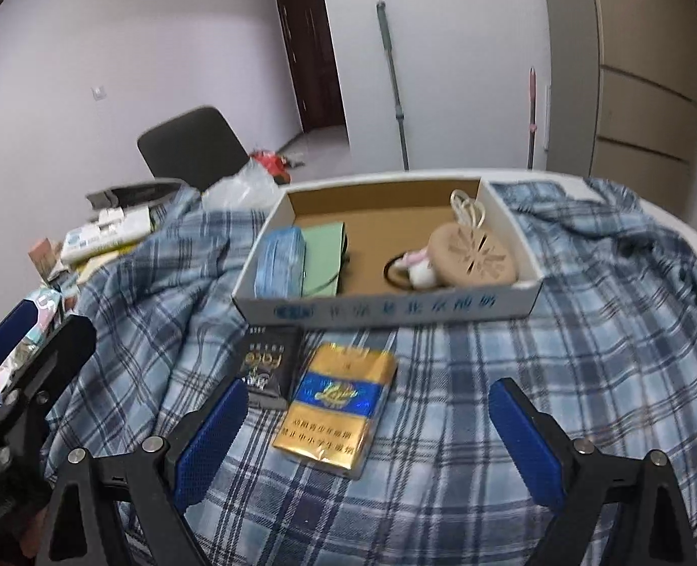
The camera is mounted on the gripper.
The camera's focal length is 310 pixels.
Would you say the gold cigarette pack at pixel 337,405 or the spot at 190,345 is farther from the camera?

spot at 190,345

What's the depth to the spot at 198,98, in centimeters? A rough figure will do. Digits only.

188

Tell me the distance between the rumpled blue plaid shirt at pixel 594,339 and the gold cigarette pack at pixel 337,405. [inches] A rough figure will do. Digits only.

8

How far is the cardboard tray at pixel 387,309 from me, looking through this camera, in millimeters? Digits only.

223

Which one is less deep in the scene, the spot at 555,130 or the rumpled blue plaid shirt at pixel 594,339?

rumpled blue plaid shirt at pixel 594,339

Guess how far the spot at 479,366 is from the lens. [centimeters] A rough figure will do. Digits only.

20

